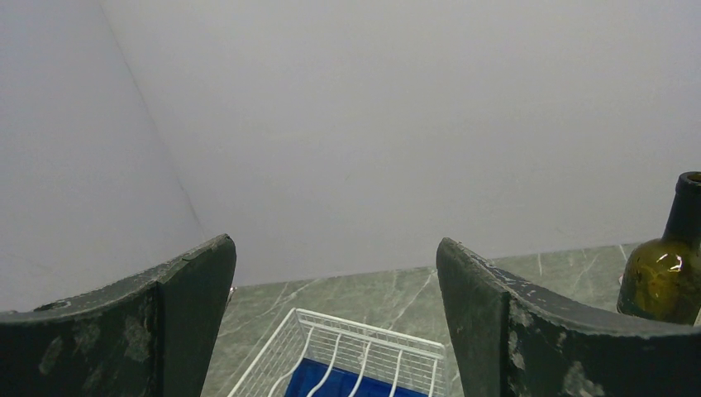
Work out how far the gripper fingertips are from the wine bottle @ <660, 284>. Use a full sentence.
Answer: The Euclidean distance from the gripper fingertips to the wine bottle @ <660, 284> is 39.3 centimetres.
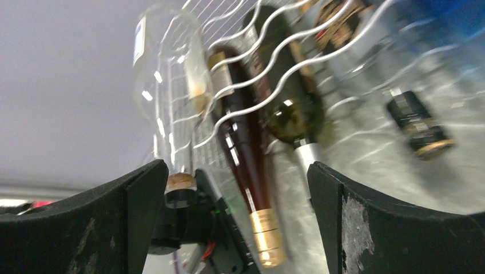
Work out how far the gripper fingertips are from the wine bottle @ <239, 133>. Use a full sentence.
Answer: The Euclidean distance from the gripper fingertips to the wine bottle @ <239, 133> is 19.0 centimetres.
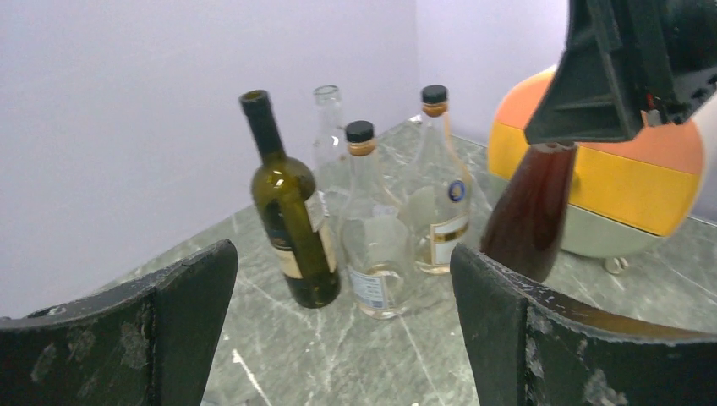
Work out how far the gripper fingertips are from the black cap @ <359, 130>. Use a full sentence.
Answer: The Euclidean distance from the gripper fingertips to the black cap @ <359, 130> is 21.4 centimetres.
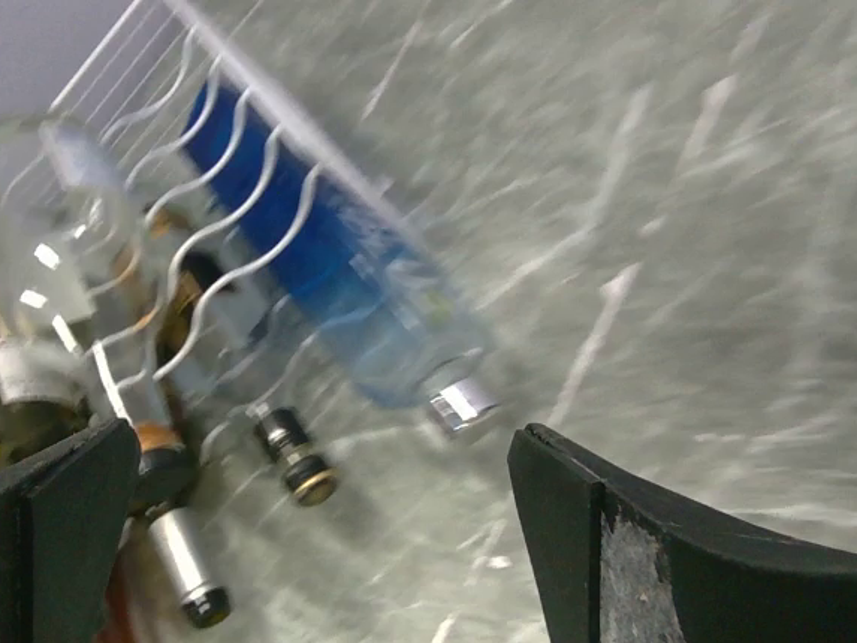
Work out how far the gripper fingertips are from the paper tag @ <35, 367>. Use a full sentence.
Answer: The Euclidean distance from the gripper fingertips to the paper tag @ <35, 367> is 25.6 centimetres.
